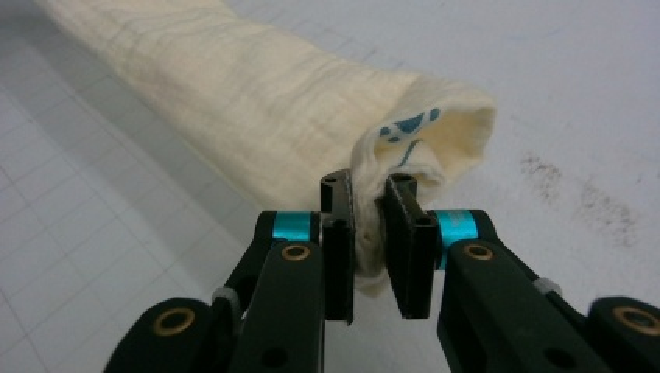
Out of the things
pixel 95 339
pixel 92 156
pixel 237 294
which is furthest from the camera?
pixel 92 156

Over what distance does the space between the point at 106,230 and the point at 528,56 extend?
0.242m

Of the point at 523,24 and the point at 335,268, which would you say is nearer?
the point at 335,268

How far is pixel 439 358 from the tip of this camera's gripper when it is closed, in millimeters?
59

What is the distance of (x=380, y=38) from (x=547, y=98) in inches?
4.07

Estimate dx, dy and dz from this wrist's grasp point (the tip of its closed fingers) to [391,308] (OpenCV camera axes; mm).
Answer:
(13, 37, 8)

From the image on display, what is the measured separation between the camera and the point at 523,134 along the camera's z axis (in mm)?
166

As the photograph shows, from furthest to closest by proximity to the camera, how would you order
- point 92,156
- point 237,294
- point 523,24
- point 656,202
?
point 523,24 → point 92,156 → point 656,202 → point 237,294

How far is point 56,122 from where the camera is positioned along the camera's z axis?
0.615 ft

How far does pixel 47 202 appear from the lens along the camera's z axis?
15.7 centimetres

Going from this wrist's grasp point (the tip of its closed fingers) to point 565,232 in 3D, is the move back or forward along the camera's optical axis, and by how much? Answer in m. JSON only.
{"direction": "forward", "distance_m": 0.024}

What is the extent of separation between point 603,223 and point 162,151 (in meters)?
0.202

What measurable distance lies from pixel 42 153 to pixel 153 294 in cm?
11.0

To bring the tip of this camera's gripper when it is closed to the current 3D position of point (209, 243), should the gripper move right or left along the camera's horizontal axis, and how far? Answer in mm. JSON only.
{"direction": "left", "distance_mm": 59}

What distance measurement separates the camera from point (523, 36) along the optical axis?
0.211m

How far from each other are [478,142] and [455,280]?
3.42 inches

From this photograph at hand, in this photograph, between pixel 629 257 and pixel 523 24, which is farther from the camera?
pixel 523 24

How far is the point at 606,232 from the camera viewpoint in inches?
5.33

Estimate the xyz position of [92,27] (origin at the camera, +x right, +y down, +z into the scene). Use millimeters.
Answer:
(-120, -81, 170)

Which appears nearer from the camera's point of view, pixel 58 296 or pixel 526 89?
pixel 58 296

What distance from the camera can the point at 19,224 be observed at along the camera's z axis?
151 millimetres

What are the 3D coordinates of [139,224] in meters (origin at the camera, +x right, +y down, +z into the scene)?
(-0.083, 0.017, 0.148)

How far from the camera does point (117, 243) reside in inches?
5.63

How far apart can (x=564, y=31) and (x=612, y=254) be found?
0.153m

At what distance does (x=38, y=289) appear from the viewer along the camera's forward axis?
0.133m

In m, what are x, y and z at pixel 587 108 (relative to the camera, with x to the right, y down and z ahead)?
(0.134, -0.040, 0.174)

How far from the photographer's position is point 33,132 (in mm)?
184
